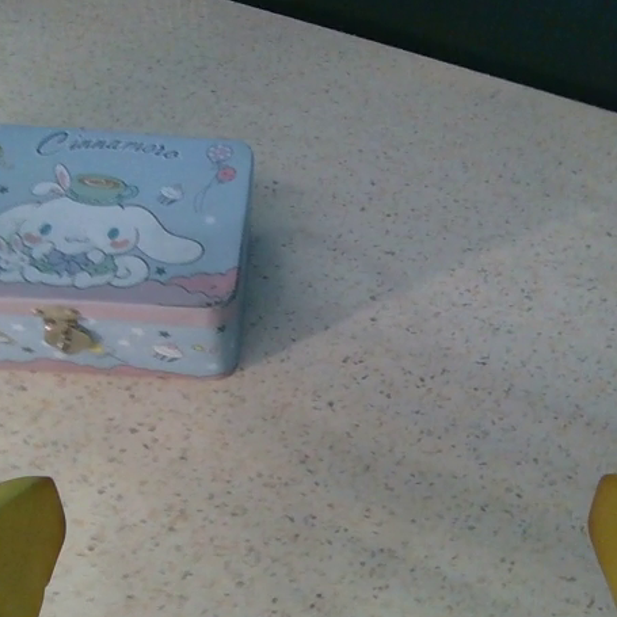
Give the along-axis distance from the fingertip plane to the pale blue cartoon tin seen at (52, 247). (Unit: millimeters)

182 mm

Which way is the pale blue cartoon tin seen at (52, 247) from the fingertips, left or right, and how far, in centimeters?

left by 13.5 cm

